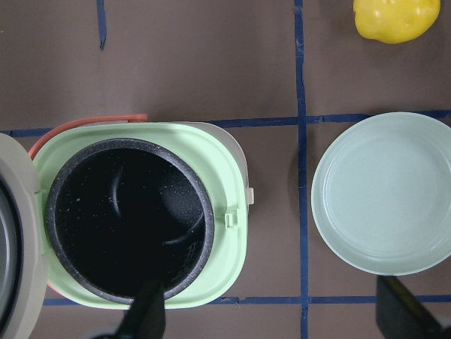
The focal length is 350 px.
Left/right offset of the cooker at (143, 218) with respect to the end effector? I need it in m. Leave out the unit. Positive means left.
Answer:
+0.122
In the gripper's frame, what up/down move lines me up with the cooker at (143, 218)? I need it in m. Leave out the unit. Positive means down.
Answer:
+0.034
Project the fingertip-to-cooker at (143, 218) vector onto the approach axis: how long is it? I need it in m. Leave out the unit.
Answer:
0.223
